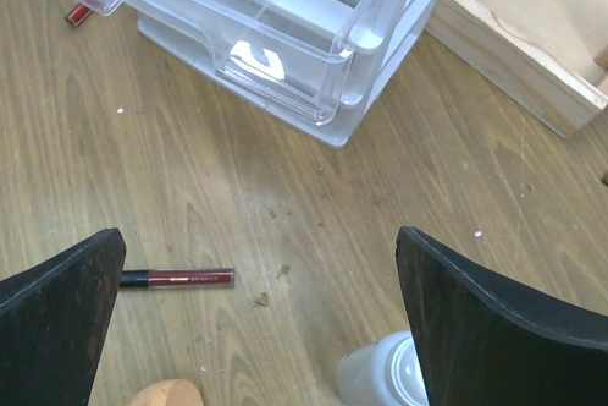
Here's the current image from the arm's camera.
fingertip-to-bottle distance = 128 millimetres
